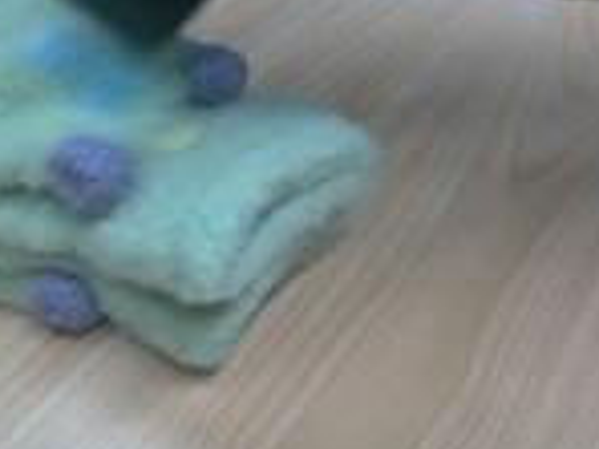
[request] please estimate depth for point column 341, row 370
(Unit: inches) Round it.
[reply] 7 in
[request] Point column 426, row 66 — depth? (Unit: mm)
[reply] 272 mm
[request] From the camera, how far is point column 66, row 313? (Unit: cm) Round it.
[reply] 18 cm
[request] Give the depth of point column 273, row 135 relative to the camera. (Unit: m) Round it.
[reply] 0.19 m
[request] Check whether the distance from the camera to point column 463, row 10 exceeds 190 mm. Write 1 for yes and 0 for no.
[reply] 1
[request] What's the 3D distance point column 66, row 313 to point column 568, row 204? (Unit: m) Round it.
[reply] 0.12 m
